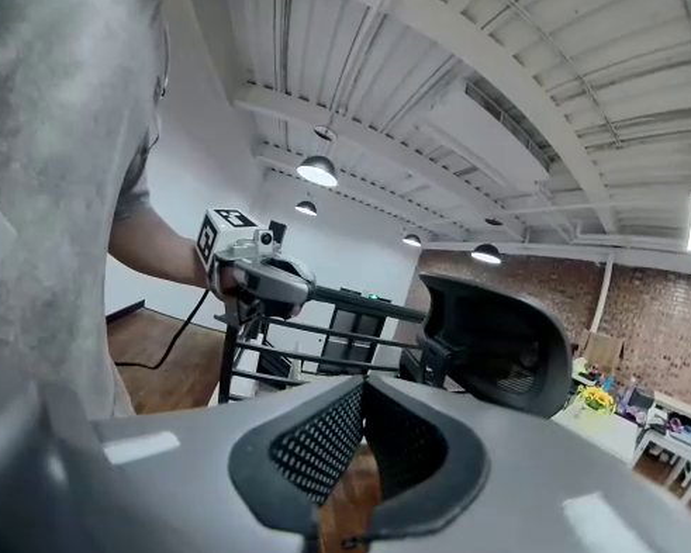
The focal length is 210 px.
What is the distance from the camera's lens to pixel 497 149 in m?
1.67

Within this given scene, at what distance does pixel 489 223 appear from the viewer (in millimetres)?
3022

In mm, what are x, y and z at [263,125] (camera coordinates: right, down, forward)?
(-1523, -2709, 3271)

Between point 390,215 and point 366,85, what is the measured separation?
4.92 metres

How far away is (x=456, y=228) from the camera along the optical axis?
5475 mm

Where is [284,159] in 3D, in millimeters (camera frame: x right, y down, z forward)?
(-1313, -2465, 4117)

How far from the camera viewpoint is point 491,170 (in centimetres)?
209.4

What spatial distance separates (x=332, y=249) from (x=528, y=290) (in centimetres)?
517.7

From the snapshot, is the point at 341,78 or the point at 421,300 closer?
the point at 341,78

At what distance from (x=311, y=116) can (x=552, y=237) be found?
482.3cm

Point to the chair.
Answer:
(504, 341)

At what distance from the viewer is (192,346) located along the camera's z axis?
1.93m

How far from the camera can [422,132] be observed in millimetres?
2301

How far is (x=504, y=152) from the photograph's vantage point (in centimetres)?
165.5

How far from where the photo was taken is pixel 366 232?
6.53 m

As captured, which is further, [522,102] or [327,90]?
[327,90]

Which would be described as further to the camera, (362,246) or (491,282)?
(362,246)

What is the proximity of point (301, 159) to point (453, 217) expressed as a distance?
3.72m
